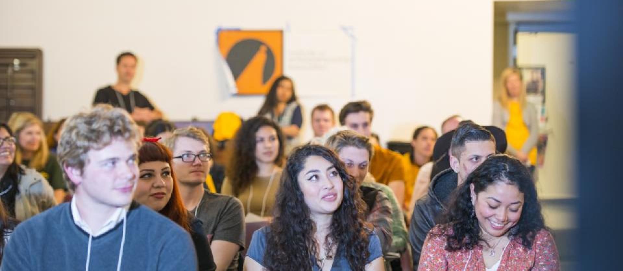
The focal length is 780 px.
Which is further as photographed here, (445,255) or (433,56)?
(433,56)

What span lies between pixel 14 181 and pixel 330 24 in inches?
157

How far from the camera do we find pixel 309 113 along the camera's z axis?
7594 millimetres

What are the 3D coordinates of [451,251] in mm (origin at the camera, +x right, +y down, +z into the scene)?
(482, 397, 2662)

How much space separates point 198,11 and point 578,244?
22.9 feet

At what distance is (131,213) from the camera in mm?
2105

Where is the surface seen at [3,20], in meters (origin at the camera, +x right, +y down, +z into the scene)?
(-2.97, -1.10, 7.48)

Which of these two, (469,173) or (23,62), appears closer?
(469,173)

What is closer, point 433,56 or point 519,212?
point 519,212

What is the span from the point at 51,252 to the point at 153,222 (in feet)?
0.90

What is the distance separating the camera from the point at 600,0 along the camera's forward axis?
2.51 ft

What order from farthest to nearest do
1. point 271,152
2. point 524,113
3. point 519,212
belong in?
point 524,113 → point 271,152 → point 519,212

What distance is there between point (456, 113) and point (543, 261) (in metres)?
4.94

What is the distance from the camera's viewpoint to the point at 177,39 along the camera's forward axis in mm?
7516

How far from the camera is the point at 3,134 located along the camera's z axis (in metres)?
4.30

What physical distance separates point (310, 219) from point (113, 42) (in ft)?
17.1

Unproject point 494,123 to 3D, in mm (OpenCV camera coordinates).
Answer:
(1587, -103, 6742)

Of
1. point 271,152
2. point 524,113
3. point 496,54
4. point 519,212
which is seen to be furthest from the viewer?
point 496,54

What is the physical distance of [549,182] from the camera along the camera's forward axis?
87 centimetres

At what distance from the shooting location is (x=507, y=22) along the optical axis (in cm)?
886

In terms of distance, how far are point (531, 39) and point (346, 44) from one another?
18.0ft

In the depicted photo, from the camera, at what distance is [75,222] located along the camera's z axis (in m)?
2.07

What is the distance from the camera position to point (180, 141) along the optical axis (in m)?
3.54
